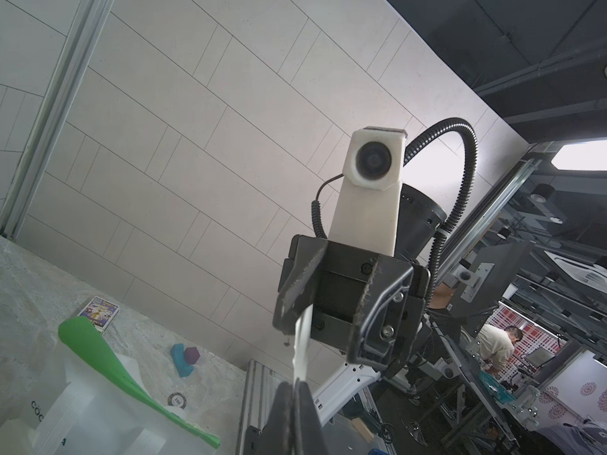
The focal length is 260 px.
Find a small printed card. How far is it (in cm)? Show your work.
Location: (99, 310)
Opposite edges: (88, 303), (111, 320)
Apparent span = √((111 − 88)² + (320 − 303)²) = 29 px
Actual span ≈ 6.4 cm
Depth = focal length × actual span ÷ apparent span = 260 × 6.4 ÷ 29 = 57.4 cm
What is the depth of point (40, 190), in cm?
63.2
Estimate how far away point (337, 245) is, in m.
0.199
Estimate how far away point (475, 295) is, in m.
0.607
